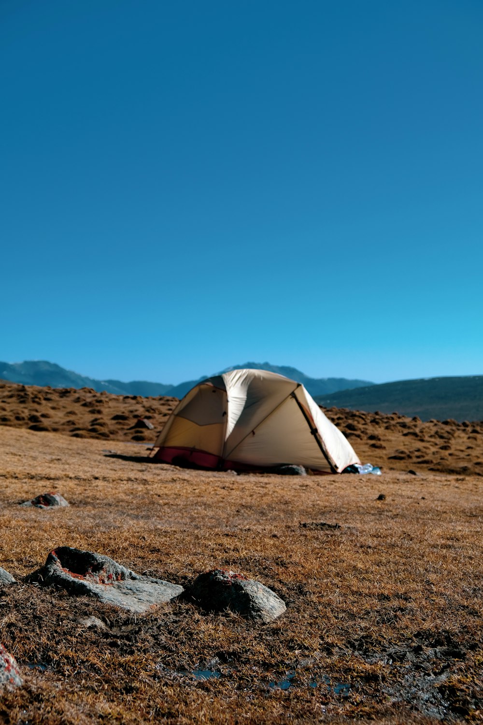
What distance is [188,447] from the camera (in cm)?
1972

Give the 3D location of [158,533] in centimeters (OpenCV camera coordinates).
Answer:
(-132, 270, 858)

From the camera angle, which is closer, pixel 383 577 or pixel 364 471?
pixel 383 577

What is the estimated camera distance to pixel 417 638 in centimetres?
504

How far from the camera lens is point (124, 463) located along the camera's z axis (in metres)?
19.0

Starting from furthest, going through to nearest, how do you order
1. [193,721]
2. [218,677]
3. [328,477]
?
[328,477]
[218,677]
[193,721]

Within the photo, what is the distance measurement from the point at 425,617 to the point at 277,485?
10.2 meters

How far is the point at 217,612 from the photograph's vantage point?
17.6 feet

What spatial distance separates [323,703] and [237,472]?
48.4 ft

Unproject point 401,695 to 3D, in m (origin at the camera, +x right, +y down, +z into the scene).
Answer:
(1.21, 2.51, 4.09)

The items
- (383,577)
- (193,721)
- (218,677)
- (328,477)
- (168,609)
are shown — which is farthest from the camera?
(328,477)

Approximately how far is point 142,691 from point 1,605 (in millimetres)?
1921

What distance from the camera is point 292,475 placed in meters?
18.3

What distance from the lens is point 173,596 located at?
580 centimetres

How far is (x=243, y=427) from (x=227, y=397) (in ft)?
4.09

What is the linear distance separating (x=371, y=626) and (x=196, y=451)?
14.5m

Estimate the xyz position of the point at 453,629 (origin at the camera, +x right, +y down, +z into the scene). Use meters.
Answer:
(2.04, 2.57, 5.23)

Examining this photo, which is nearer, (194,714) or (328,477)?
(194,714)

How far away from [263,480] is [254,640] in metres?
12.0

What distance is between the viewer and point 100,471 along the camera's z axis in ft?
52.9

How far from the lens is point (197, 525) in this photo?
9.51 metres

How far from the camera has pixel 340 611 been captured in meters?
5.59

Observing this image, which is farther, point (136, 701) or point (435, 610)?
point (435, 610)
